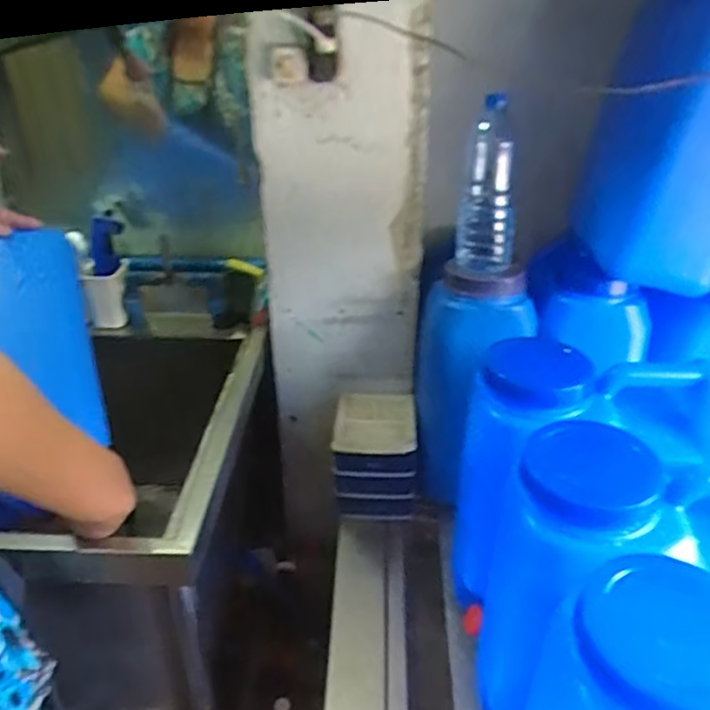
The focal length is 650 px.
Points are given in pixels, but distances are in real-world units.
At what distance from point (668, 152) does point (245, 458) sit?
85.2cm

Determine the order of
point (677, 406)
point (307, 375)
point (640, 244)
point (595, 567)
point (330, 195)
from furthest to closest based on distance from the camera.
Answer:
point (307, 375) > point (330, 195) > point (640, 244) > point (677, 406) > point (595, 567)

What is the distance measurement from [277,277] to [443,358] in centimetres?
30.1

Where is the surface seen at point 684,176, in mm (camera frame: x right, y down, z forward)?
(403, -219, 796)

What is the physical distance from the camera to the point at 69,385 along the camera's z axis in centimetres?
109.1

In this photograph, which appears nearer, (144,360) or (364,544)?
(364,544)

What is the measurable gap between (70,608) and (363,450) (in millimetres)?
465

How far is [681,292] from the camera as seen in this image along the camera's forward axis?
2.920ft

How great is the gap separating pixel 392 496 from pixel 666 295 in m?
0.528

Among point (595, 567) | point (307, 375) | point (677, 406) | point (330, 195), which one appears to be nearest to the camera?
point (595, 567)

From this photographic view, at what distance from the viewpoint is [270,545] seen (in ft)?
4.201

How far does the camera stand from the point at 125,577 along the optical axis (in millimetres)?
754

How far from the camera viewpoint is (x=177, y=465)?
1372 millimetres

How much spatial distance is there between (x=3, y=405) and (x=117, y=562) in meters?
0.268

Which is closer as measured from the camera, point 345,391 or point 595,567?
point 595,567

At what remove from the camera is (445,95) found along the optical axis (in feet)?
3.063

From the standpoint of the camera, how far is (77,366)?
1.089m

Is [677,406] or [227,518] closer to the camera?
[677,406]

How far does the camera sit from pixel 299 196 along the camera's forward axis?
1.009m

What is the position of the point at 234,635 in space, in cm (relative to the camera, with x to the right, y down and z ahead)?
(-23.5, 54.8, 127.0)

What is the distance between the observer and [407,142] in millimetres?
907

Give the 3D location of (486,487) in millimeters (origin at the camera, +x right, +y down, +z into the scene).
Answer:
(157, 158, 773)

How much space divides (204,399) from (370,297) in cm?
42.3
